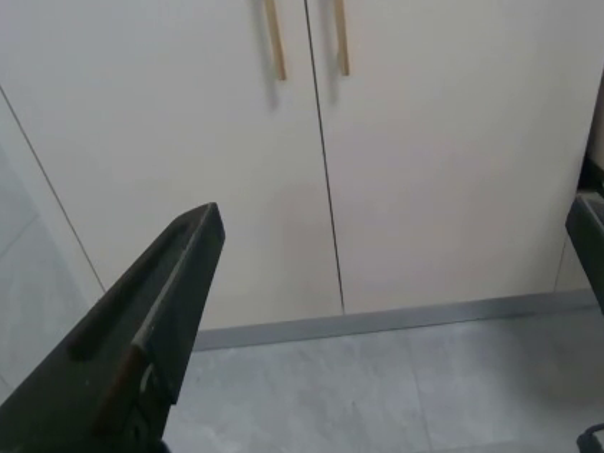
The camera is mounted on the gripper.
**For this image, determine the depth of the grey floor near (x=379, y=389).
1. 368.9 centimetres
2. 181.3 centimetres
3. 89.1 centimetres**
3

**Could you tell me how far apart the grey floor near (x=379, y=389) and pixel (x=472, y=109) really are?
1. 54.7 centimetres
2. 239.3 centimetres
3. 146.3 centimetres
4. 89.4 centimetres**
1

**Let me know the depth of pixel (x=73, y=258).
1. 80.1 centimetres
2. 172.9 centimetres**
1

**Depth estimate for pixel (x=35, y=409), please.
1. 11.8 centimetres
2. 4.6 centimetres
3. 19.1 centimetres
4. 7.3 centimetres**
4

**Please estimate how far pixel (x=73, y=258) lies from pixel (x=35, y=409).
1. 42.3 centimetres
2. 79.7 centimetres
3. 22.5 centimetres**
2

**Depth-wise, pixel (x=135, y=192) or pixel (x=277, y=310): which comes first?
1. pixel (x=277, y=310)
2. pixel (x=135, y=192)**
2

**Give the 3D distance separating pixel (x=5, y=152) and pixel (x=135, y=192).
1. 37.0 centimetres
2. 17.0 centimetres**
2

**Pixel (x=5, y=152) — depth?
1. 144.5 centimetres
2. 100.2 centimetres
3. 69.4 centimetres
4. 208.5 centimetres**
3

